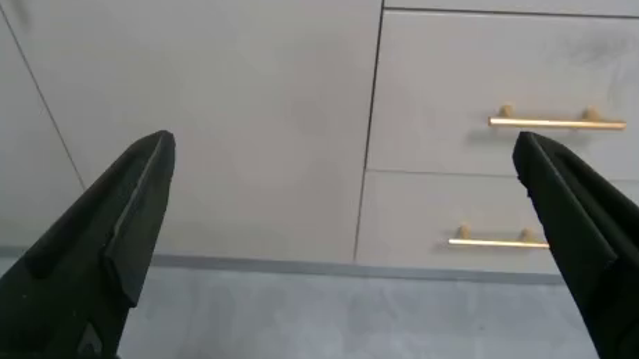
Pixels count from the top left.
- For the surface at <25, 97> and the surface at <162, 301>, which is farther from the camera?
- The surface at <162, 301>.
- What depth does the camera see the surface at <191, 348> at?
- Roughly 753mm.
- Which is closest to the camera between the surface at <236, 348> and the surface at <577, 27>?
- The surface at <577, 27>.
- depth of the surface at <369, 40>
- Roughly 484mm.
